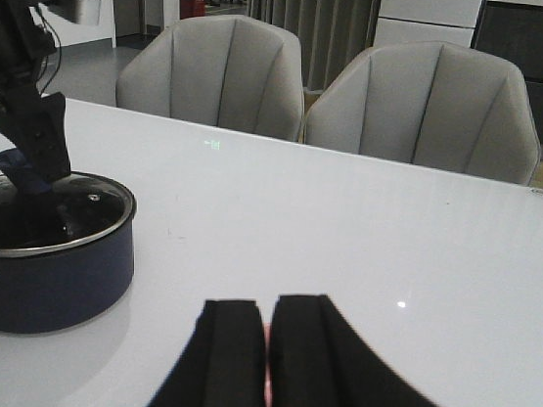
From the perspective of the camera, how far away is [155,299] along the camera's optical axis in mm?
470

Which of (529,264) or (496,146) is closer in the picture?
(529,264)

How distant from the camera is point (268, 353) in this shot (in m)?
0.105

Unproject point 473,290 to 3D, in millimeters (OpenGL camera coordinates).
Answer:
(217, -93, -523)

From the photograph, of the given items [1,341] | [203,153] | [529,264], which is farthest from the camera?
[203,153]

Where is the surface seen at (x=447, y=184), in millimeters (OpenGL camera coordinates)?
(275, 30, -757)

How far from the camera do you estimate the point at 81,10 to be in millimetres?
377

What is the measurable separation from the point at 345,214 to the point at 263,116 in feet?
1.688

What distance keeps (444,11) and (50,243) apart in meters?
2.502

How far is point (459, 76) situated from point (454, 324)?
678mm

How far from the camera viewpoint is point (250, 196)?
2.243ft

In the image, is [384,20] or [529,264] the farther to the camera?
[384,20]

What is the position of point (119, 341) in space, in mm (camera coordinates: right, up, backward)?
(-132, -121, -418)

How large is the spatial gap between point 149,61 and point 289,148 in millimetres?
483

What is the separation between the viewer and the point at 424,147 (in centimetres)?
104.4

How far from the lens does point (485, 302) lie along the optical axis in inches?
19.90

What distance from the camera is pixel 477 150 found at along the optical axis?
0.966 m

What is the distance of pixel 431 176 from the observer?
0.780 meters

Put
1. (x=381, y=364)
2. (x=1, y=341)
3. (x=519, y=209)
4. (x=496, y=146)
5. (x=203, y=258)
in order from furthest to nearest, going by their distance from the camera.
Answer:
(x=496, y=146), (x=519, y=209), (x=203, y=258), (x=1, y=341), (x=381, y=364)

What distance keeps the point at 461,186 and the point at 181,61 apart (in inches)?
28.44

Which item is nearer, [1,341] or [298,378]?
[298,378]

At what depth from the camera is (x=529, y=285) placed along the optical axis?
0.537 m

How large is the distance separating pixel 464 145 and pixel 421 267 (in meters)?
0.525
